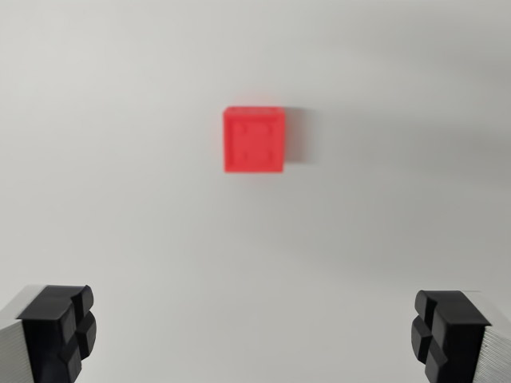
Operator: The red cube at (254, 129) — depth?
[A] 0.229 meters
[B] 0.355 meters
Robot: [B]
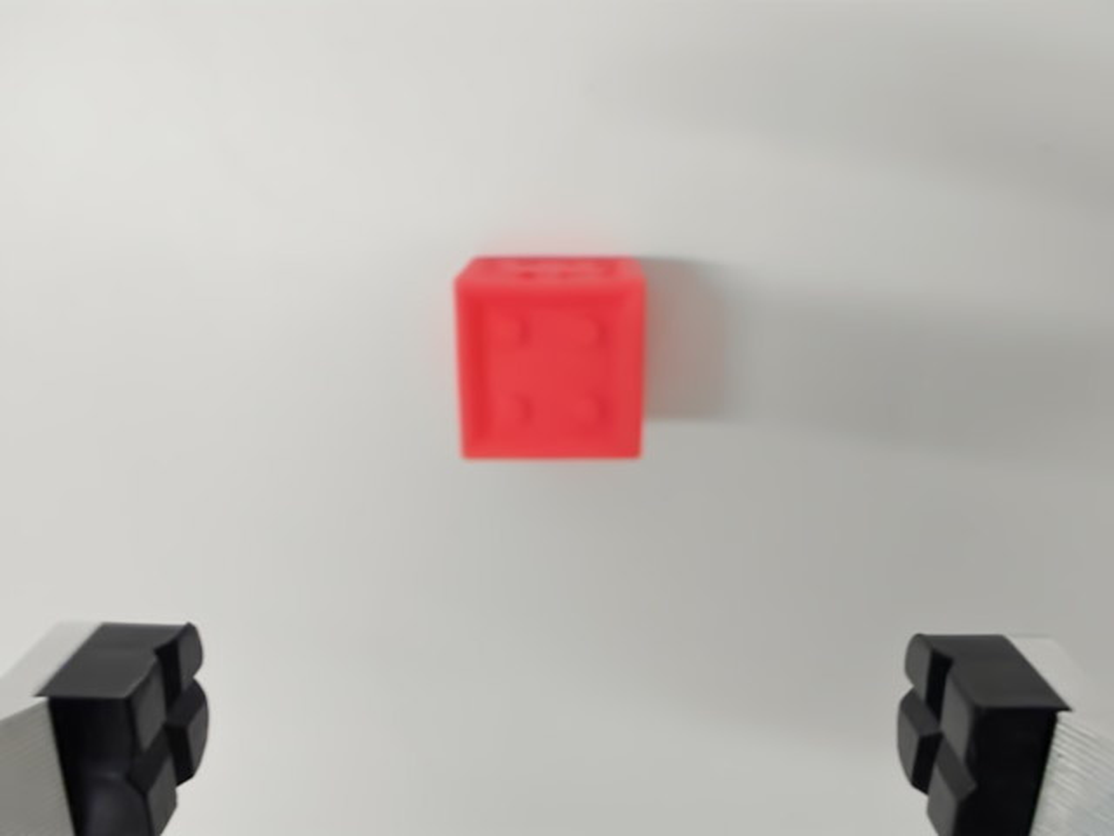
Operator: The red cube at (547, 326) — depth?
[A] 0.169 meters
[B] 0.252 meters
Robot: [B]
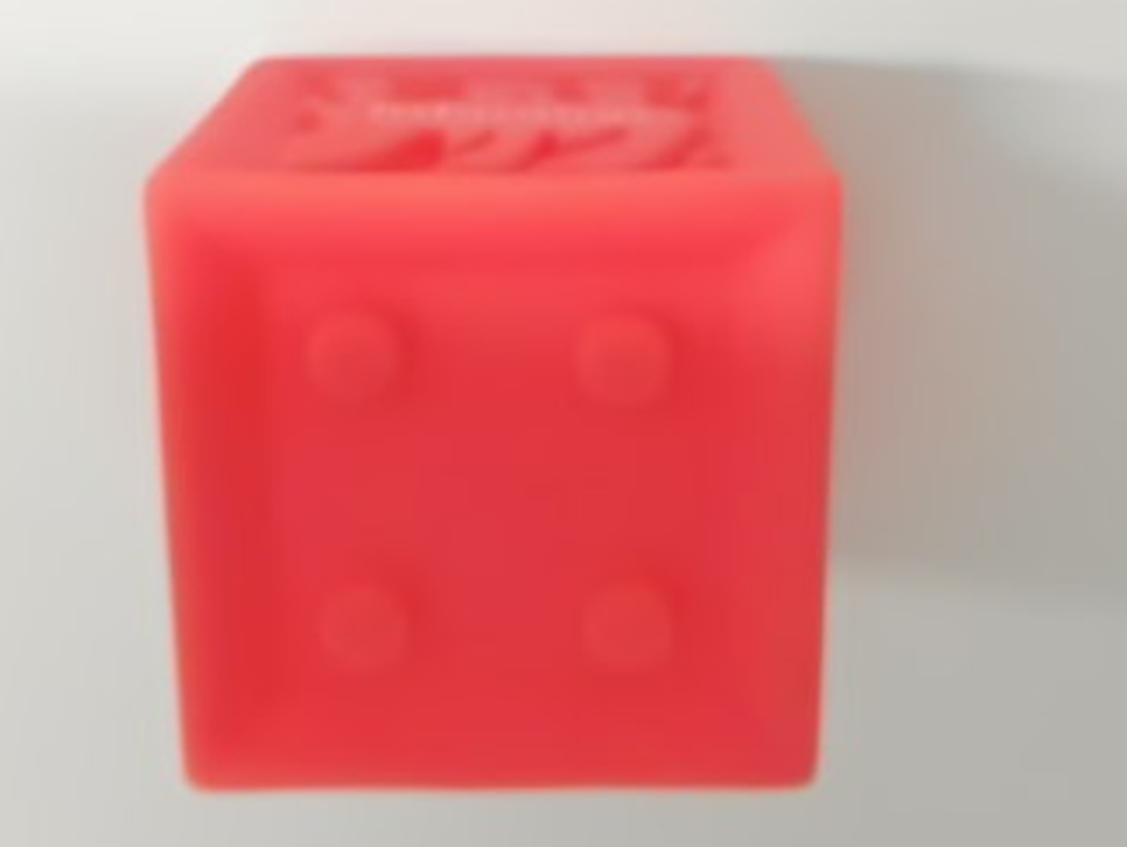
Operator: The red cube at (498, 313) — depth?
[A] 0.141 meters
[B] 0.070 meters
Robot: [A]
